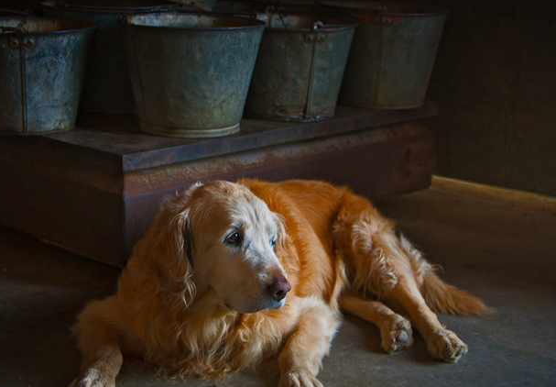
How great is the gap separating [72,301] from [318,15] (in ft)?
8.82

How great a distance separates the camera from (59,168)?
14.2 feet

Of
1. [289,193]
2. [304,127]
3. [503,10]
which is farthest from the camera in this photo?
[503,10]

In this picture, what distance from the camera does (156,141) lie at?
4245 millimetres

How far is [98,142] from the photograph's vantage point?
422 centimetres

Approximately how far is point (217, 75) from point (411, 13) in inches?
66.5

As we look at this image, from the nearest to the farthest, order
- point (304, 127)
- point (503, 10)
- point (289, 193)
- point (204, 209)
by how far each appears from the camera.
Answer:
point (204, 209)
point (289, 193)
point (304, 127)
point (503, 10)

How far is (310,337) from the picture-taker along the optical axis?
321cm

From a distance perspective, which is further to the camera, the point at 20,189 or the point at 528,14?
the point at 528,14

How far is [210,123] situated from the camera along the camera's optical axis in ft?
14.3

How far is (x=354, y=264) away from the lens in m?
3.93

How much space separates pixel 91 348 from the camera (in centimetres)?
311

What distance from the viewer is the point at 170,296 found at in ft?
9.92

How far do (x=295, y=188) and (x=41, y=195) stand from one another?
1.55 metres

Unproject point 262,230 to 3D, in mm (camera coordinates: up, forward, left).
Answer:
(-145, 2954, 61)

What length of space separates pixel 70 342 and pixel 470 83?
395 cm

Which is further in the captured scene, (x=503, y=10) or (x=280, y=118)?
(x=503, y=10)

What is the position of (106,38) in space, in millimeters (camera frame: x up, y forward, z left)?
(974, 4742, 1075)

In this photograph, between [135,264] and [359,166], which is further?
[359,166]

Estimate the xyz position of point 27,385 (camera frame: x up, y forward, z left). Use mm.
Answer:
(-770, 3032, 1007)

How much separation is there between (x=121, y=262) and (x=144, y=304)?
3.40ft

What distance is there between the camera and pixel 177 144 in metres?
4.20

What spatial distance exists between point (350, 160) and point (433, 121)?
1.40 meters
